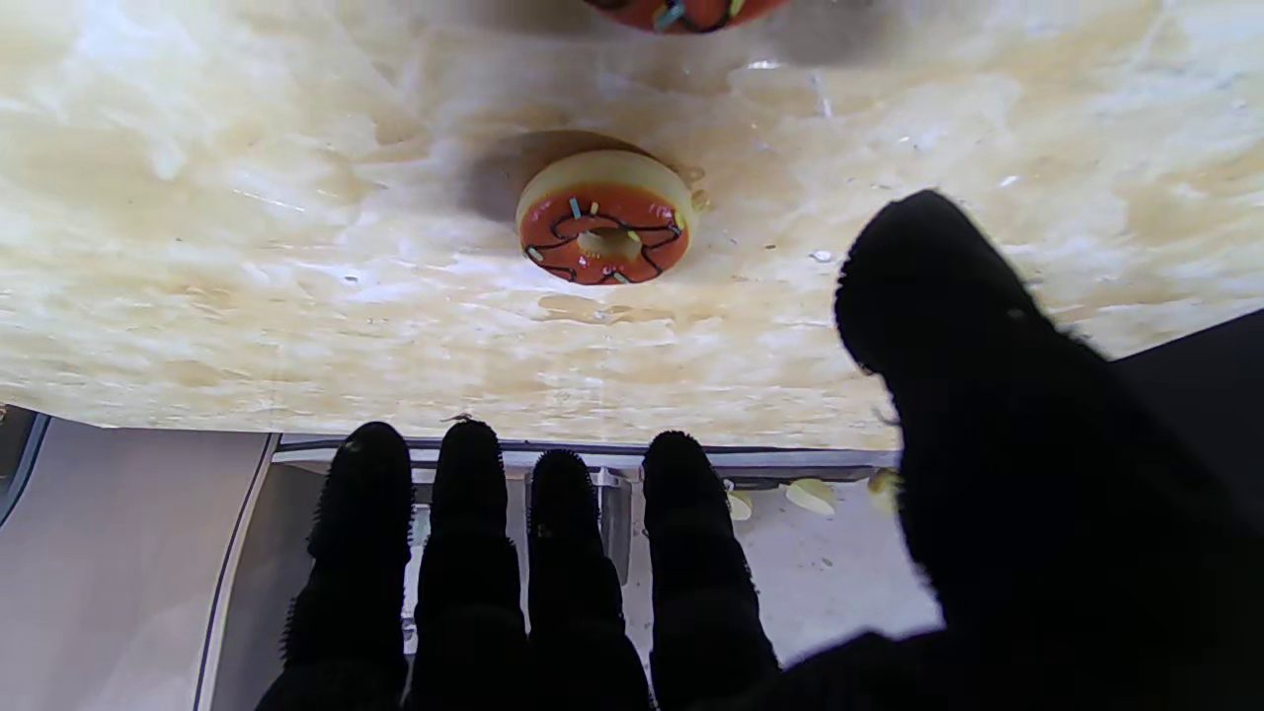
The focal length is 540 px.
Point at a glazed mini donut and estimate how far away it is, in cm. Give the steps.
Pixel: (607, 218)
Endpoints: (517, 223), (694, 212)
Size in pixels = sqrt((694 - 517)^2 + (223 - 212)^2) = 177 px
Physical size ≈ 4.6 cm
Distance = focal length * physical size / size in pixels = 540 * 4.6 / 177 = 14.0 cm
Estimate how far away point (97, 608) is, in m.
0.421
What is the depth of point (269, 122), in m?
0.129
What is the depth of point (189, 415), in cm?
44.1
